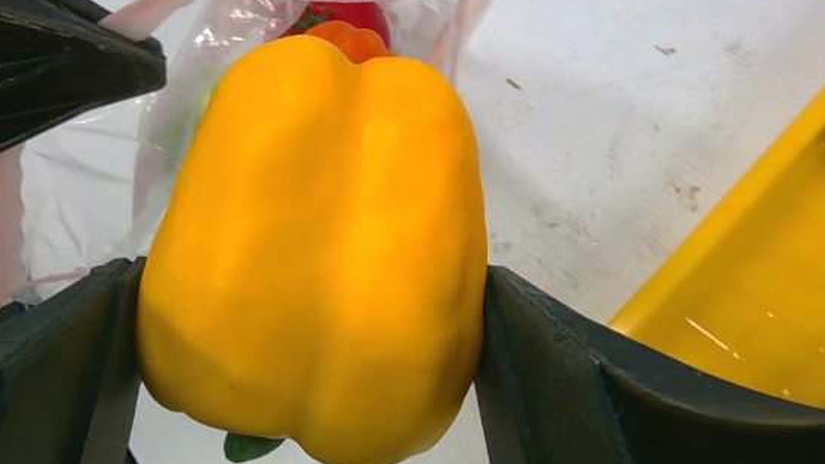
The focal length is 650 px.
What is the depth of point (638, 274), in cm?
35.7
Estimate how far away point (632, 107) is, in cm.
39.3
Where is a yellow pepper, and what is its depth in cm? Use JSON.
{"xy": [309, 331], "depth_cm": 11.8}
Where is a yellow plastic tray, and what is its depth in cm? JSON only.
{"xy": [804, 293], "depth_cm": 32.4}
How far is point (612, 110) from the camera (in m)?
0.397
